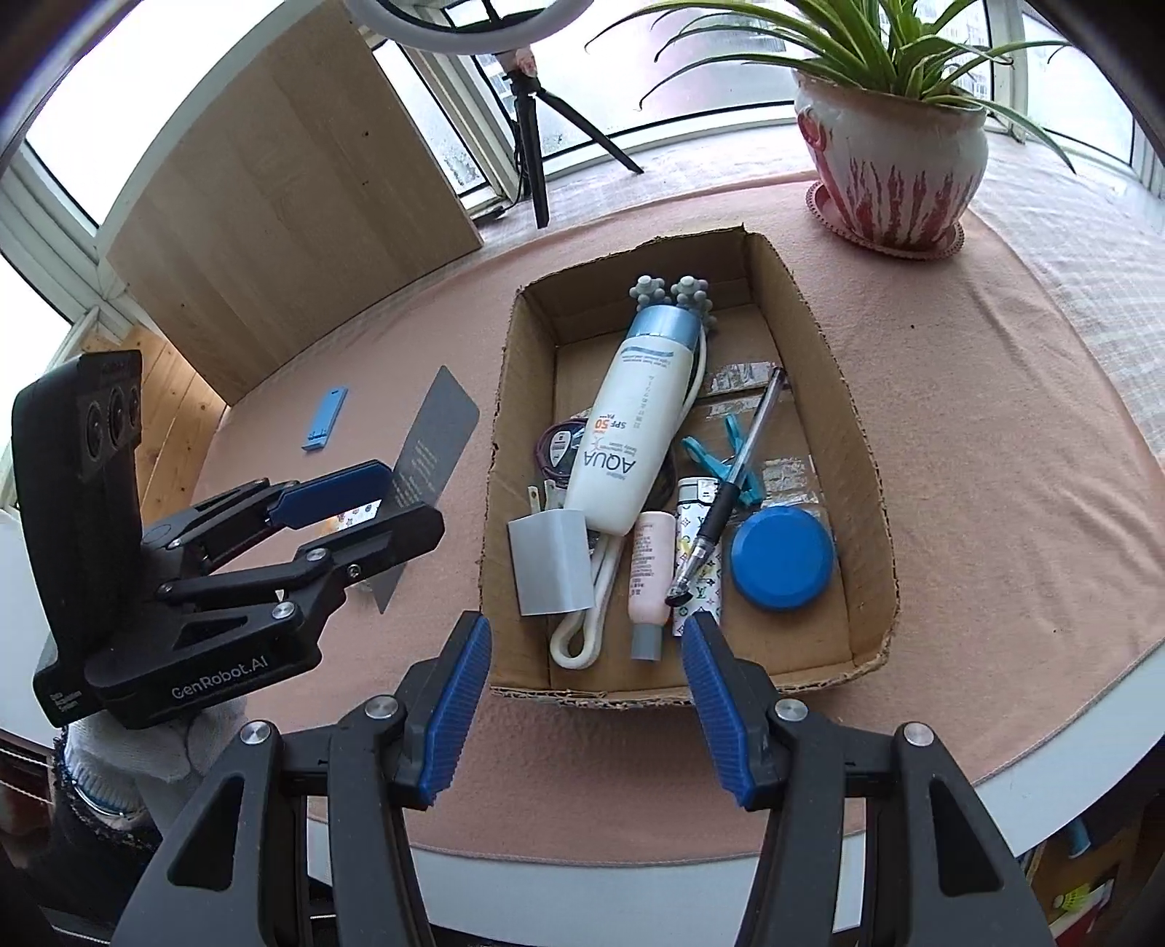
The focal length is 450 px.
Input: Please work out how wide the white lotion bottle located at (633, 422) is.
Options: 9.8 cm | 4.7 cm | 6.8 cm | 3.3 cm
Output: 4.7 cm
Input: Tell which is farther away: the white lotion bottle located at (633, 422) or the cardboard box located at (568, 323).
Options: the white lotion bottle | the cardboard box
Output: the cardboard box
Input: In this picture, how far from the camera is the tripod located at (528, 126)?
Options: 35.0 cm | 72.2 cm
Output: 35.0 cm
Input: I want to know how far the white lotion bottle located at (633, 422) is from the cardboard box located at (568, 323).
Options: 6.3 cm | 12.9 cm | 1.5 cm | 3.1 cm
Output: 12.9 cm
